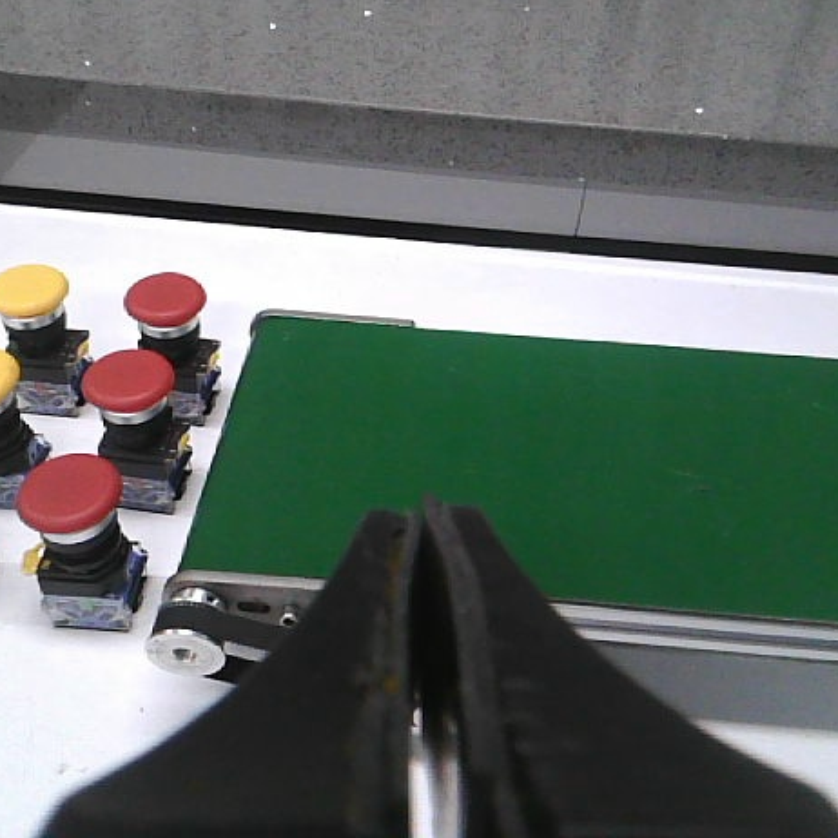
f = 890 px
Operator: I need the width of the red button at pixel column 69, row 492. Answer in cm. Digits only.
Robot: 3.7
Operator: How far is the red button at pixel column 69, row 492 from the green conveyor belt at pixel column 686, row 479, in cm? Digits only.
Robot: 24.4
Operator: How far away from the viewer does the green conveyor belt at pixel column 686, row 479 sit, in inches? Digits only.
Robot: 14.4
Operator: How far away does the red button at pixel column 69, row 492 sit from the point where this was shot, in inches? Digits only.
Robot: 13.4
